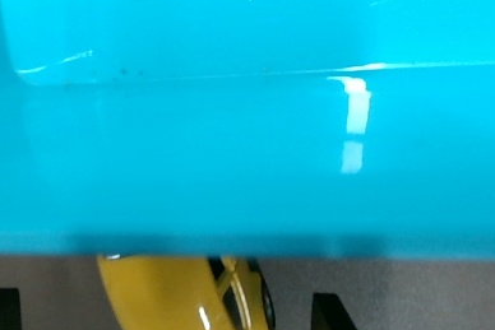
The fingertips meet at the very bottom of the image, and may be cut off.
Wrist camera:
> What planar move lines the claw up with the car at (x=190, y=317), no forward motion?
right 8 mm, then up 5 mm
